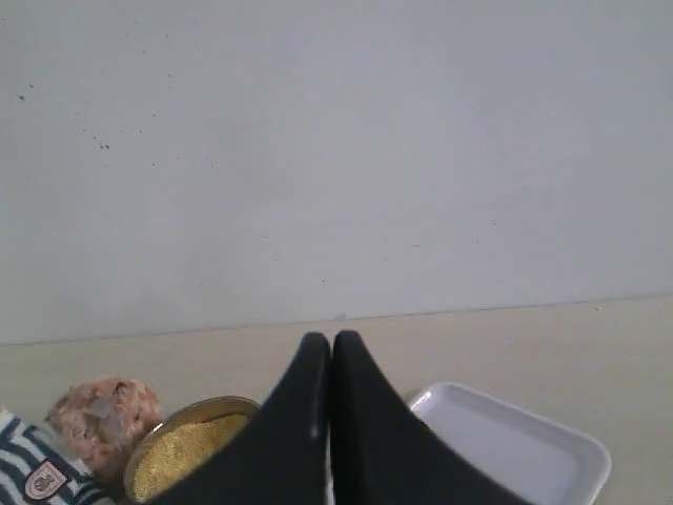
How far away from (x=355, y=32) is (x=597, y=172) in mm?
324

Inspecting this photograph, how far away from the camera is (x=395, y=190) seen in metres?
0.671

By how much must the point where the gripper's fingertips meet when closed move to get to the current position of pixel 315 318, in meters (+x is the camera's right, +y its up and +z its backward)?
(-0.027, -0.099, -0.658)

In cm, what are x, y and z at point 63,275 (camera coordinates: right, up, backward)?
(-43.7, -7.1, -84.3)

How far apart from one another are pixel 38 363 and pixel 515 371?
73.7 cm

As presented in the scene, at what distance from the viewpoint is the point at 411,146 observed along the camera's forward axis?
0.642m

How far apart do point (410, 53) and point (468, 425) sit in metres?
0.410

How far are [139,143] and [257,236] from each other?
205 mm

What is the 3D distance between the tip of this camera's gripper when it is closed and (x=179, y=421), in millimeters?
483

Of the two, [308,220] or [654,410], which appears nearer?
[654,410]

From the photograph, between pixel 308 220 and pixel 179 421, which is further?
pixel 308 220

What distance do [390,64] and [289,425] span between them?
0.579 metres

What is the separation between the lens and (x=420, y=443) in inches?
2.92

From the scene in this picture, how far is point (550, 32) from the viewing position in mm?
560

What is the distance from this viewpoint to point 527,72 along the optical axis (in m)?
0.580

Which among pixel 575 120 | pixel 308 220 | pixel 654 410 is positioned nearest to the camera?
pixel 654 410

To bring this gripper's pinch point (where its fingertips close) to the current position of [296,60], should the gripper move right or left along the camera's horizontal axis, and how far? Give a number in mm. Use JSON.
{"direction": "left", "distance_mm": 46}

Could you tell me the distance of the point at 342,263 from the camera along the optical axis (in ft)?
2.400

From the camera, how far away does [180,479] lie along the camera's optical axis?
0.482 m

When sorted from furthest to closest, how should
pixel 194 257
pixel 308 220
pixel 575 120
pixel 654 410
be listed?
pixel 194 257, pixel 308 220, pixel 575 120, pixel 654 410

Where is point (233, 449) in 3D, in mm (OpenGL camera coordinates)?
(-14, -30, -71)

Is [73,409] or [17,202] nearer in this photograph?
[73,409]

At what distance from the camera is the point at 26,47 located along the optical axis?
0.697m

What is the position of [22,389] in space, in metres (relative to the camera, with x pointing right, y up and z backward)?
(-0.466, -0.237, -0.782)

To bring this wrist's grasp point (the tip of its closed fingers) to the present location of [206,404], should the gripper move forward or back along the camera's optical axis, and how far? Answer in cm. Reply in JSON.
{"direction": "forward", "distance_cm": 43.2}

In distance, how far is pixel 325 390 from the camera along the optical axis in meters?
0.091

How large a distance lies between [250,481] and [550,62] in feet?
1.983
